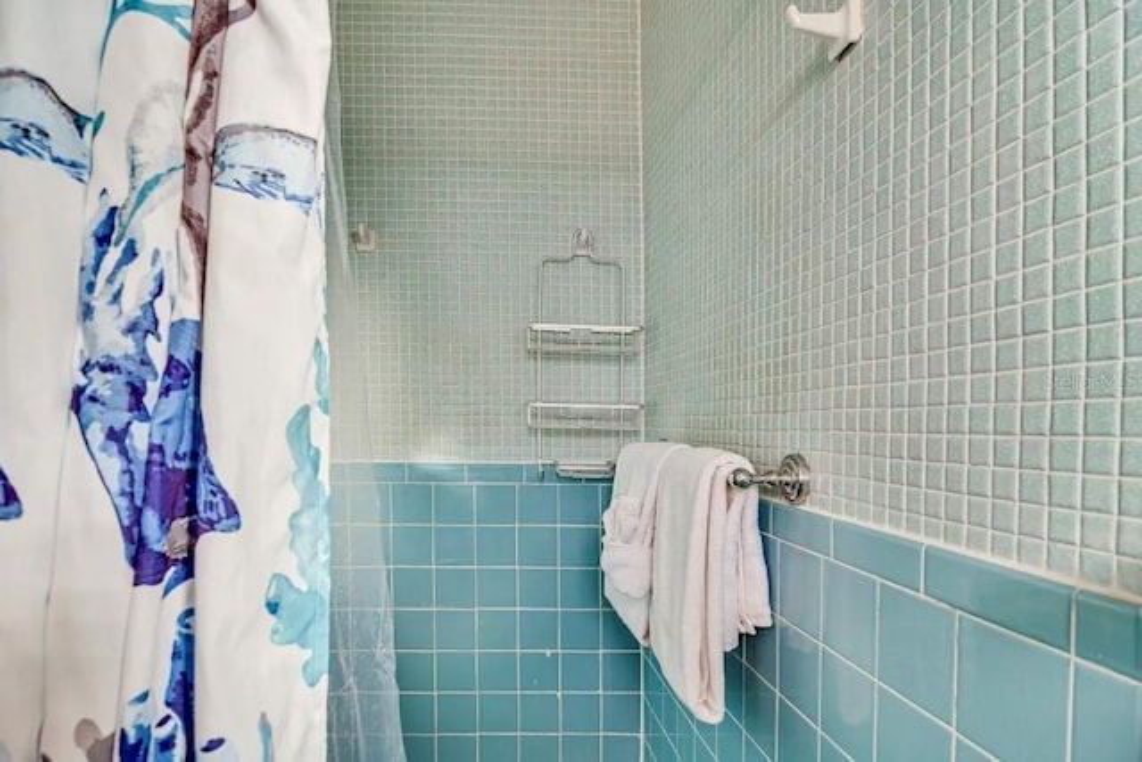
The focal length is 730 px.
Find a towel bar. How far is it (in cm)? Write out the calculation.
Position in the image: (780, 479)
Edges: (728, 479), (809, 479)
Apparent span = 809 − 728 = 81 px
True span ≈ 9.7 cm
Distance = focal length × true span / apparent span = 730 × 9.7 / 81 = 87.4 cm
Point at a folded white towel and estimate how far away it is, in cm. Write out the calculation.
Position in the image: (703, 577)
Edges: (700, 716), (707, 452)
Apparent span = √((707 − 700)² + (716 − 452)²) = 264 px
True span ≈ 33.2 cm
Distance = focal length × true span / apparent span = 730 × 33.2 / 264 = 91.8 cm
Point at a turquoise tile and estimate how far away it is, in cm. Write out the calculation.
Position in the image: (1001, 595)
Edges: (925, 564), (1069, 623)
Apparent span = √((1069 − 925)² + (623 − 564)²) = 156 px
True span ≈ 12.3 cm
Distance = focal length × true span / apparent span = 730 × 12.3 / 156 = 57.6 cm
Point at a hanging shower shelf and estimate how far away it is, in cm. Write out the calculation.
Position in the image: (582, 368)
Edges: (580, 477), (584, 229)
Apparent span = √((584 − 580)² + (477 − 229)²) = 248 px
True span ≈ 53.4 cm
Distance = focal length × true span / apparent span = 730 × 53.4 / 248 = 157.2 cm
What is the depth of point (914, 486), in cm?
68.0
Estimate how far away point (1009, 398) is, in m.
0.586
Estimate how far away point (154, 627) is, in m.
0.485
